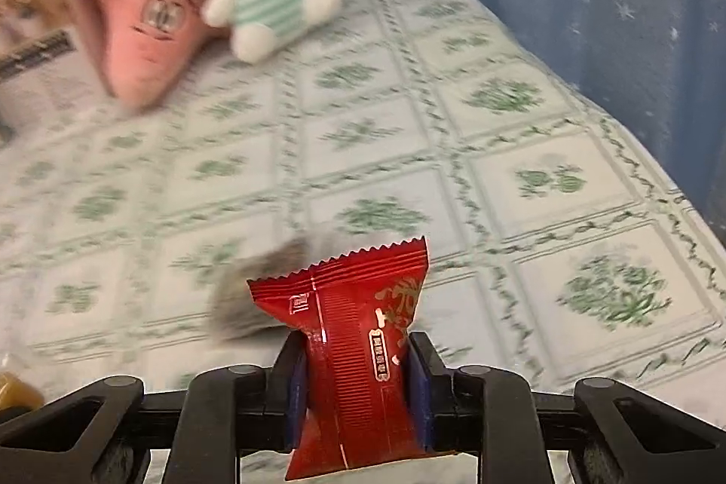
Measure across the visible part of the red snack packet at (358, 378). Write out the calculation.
Actual size ~ 5.3 cm
Opposite edges: (336, 258), (375, 463)
Size in the image = sqrt((375 - 336)**2 + (463 - 258)**2) = 209 px
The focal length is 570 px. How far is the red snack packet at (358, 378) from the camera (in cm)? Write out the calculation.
Distance = focal length * actual size / size in the image = 570 * 5.3 / 209 = 14.5 cm
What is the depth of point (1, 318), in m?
0.333
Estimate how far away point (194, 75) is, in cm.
53.1
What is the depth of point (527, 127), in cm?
35.0
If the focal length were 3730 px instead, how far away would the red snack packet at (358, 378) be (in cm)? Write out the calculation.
Distance = focal length * actual size / size in the image = 3730 * 5.3 / 209 = 94.6 cm
